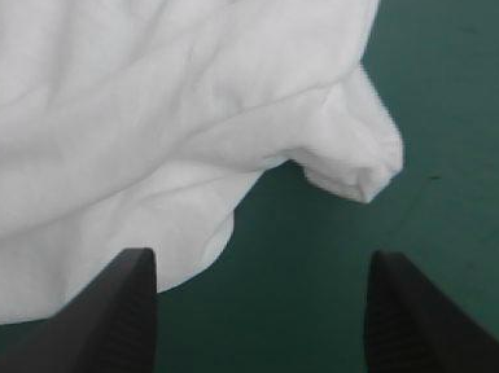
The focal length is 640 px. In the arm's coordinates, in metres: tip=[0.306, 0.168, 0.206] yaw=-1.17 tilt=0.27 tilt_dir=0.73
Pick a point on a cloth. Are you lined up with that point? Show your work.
Cloth: at (92, 35)
Going straight down, the gripper lands at: (284, 181)
Gap right in the image ≈ -0.070 m
Gap up in the image ≈ 0.052 m
Image right, in the arm's axes = (cos(yaw), sin(yaw)) = (cos(-1.17), sin(-1.17)) = (0.390, -0.921)
Image up, in the arm's axes = (-sin(yaw), cos(yaw)) = (0.921, 0.390)
Move = gap right · image right + gap up · image up = -0.070 · (0.390, -0.921) + 0.052 · (0.921, 0.390) = (0.021, 0.085) m
New position = tip + move = (0.306, 0.168) + (0.021, 0.085) = (0.327, 0.253) m
Distance to move = √(0.021² + 0.085²) = 0.088 m
Lined up (within 0.02 m)? 0.088 ≥ 0.02, so no
